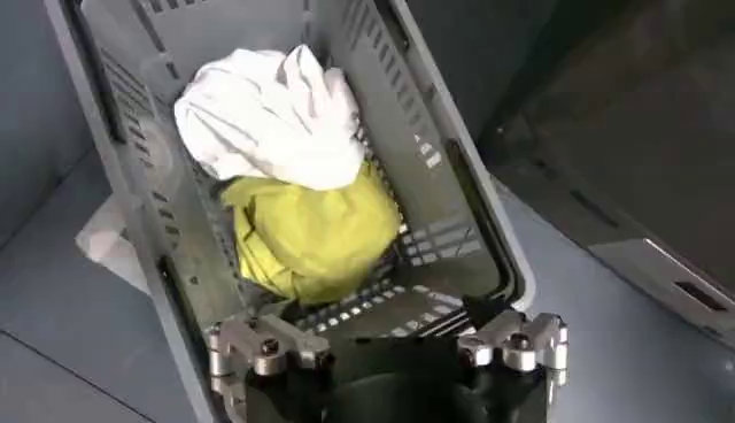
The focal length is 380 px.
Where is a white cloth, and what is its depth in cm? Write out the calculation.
Location: (267, 110)
Edges: (178, 126), (356, 114)
Size in the image = √((356 - 178)² + (126 - 114)²) = 178 px
True size ≈ 21.5 cm
Depth = focal length · true size / size in the image = 380 · 21.5 / 178 = 45.9 cm
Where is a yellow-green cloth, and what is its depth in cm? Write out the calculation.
Location: (315, 237)
Edges: (237, 245), (397, 225)
Size in the image = √((397 - 237)² + (245 - 225)²) = 161 px
True size ≈ 19.7 cm
Depth = focal length · true size / size in the image = 380 · 19.7 / 161 = 46.5 cm
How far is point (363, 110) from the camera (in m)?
0.491
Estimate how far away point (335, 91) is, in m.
0.478
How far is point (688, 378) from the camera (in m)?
0.587
